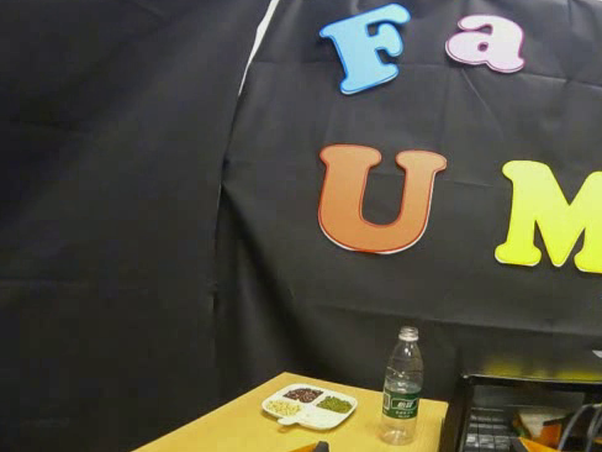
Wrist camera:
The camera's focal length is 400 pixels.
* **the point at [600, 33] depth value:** 32.1 inches
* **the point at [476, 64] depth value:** 37.3 inches
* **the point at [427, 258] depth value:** 35.3 inches
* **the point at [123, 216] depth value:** 32.7 inches
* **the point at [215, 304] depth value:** 40.3 inches
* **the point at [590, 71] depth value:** 32.3 inches
